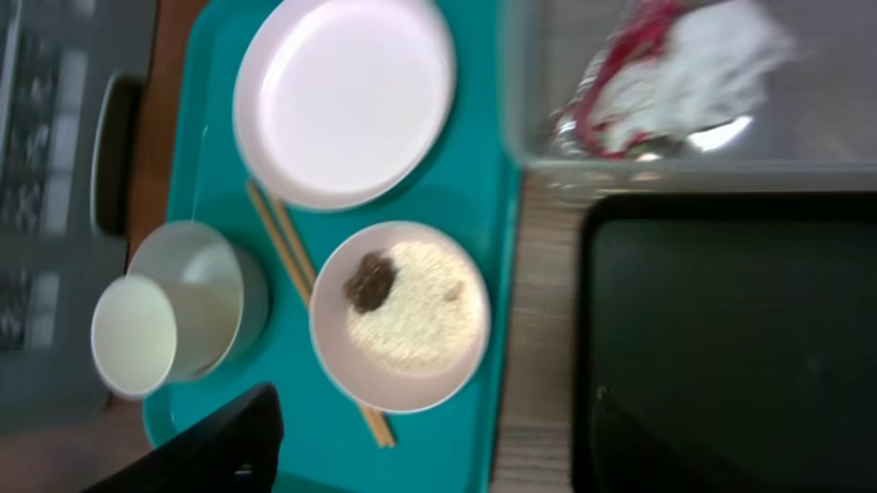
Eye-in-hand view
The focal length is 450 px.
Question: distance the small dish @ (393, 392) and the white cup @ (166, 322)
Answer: 15.5 centimeters.

